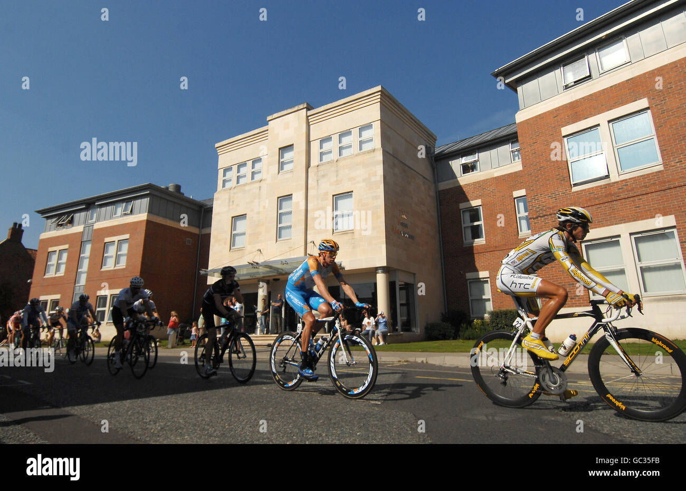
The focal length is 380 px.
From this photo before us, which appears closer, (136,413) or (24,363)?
(136,413)

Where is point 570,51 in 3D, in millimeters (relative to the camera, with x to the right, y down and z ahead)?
(8759, -7477, 14547)

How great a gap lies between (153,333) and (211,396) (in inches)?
934

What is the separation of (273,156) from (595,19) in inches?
652

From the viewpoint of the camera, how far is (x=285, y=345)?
539cm

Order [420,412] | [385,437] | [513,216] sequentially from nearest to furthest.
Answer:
[385,437] < [420,412] < [513,216]

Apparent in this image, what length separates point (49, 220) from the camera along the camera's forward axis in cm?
3275

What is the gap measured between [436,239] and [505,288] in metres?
18.6

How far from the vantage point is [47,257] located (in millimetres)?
31375

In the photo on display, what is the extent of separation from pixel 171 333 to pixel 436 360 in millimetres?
14749

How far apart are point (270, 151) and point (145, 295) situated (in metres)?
16.9

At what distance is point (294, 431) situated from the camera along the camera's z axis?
10.4 feet

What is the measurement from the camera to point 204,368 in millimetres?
6387

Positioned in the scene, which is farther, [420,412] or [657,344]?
[420,412]

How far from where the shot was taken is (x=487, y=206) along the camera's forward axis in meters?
21.1

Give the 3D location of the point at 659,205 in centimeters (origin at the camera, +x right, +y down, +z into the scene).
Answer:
(1018, -130, 1212)

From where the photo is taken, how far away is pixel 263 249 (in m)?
21.6

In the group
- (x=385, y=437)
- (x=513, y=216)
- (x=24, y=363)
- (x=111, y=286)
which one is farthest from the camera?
(x=111, y=286)

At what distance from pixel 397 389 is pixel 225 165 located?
23.2 metres

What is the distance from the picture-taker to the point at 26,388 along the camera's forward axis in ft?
20.1

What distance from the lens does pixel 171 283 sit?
28.1 m

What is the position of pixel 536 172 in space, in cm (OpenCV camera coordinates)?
(771, -289, 1501)

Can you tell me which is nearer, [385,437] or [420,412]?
[385,437]
